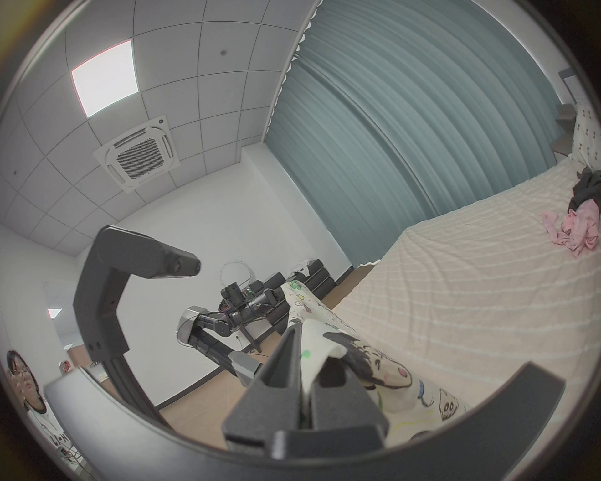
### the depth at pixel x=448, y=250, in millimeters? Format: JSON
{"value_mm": 706}

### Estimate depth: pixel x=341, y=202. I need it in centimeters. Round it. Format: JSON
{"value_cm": 224}

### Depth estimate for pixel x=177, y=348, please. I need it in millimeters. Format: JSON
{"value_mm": 1813}

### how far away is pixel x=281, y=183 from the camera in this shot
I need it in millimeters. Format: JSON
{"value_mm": 2701}

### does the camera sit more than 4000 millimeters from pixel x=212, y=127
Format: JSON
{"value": false}

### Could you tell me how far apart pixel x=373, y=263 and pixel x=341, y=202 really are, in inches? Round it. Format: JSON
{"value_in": 41}

